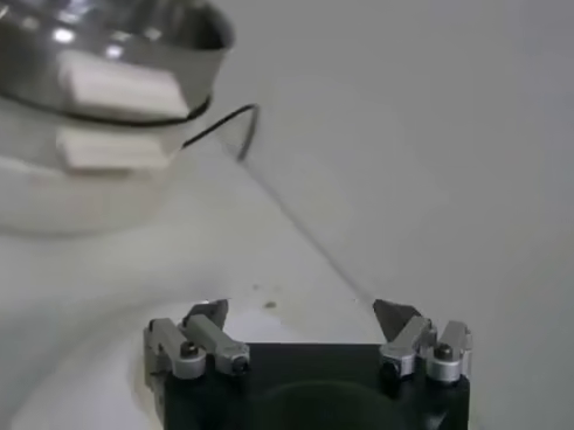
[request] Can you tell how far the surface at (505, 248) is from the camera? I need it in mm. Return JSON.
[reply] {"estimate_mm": 401}
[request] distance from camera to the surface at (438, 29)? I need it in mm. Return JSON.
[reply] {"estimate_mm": 434}
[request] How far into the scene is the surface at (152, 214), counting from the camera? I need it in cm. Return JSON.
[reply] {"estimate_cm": 41.9}
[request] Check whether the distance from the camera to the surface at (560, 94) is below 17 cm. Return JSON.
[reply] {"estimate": false}
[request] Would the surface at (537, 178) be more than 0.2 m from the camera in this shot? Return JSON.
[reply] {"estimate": true}
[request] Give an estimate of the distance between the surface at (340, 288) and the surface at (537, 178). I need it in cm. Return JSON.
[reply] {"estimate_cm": 25.2}
